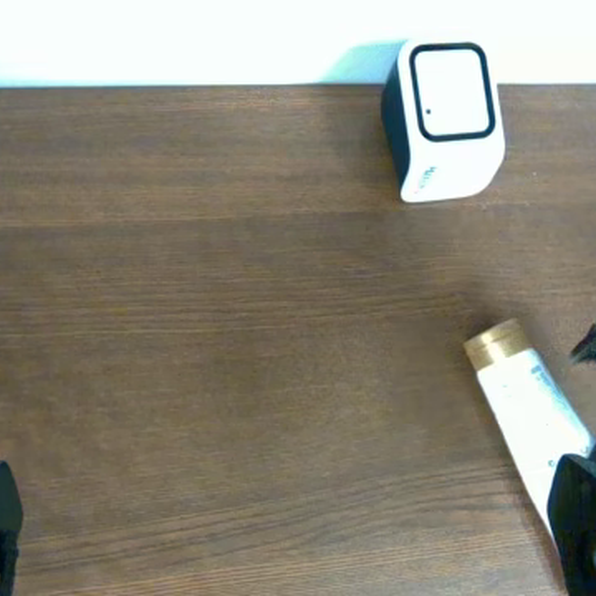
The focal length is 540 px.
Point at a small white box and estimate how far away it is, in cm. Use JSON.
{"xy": [442, 121], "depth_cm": 45.8}
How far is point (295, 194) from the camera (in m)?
0.496
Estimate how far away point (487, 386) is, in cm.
43.4
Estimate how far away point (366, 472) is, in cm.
41.8
